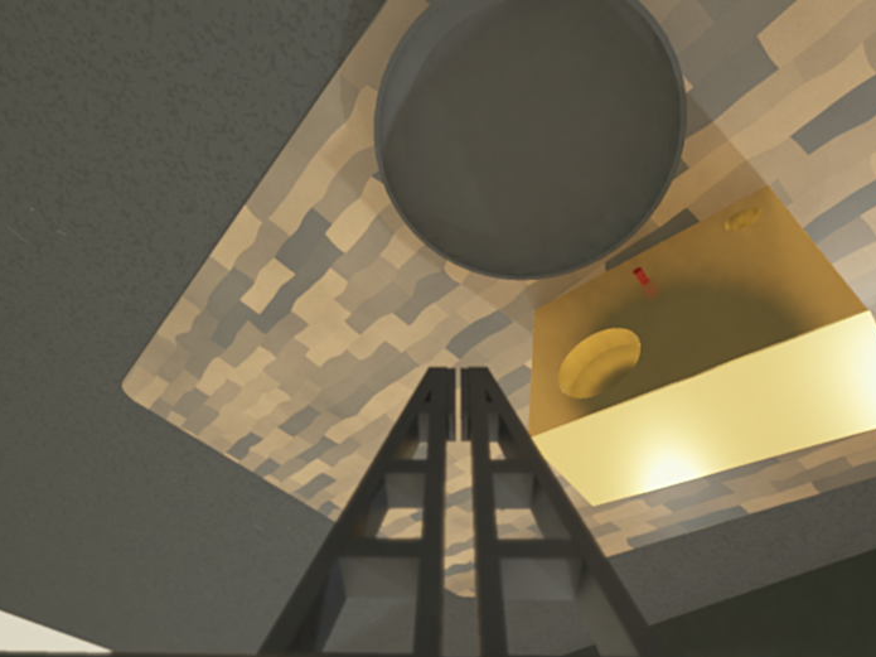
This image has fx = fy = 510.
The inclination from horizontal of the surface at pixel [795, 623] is 90 deg.
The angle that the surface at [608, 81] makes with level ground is 0 deg.
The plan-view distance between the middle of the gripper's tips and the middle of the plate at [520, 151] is 0.5 inches.
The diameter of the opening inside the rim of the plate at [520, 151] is 5.4 inches.
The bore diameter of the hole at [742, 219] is 0.6 inches.
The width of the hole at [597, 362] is 1.7 inches.
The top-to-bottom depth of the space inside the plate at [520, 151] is 0.5 inches.
